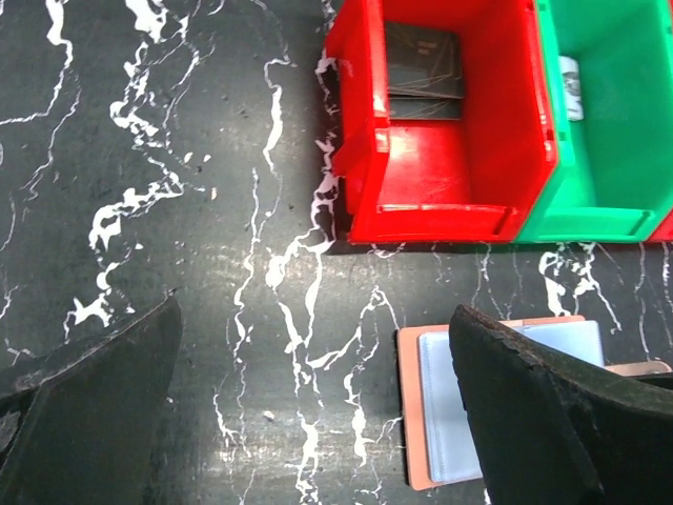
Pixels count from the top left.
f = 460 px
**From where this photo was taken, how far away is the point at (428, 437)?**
0.30m

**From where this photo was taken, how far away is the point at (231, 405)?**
0.27m

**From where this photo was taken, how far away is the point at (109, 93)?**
0.28m

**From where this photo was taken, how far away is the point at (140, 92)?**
0.28m

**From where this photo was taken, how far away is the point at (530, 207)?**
0.30m

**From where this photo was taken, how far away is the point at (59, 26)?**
0.28m

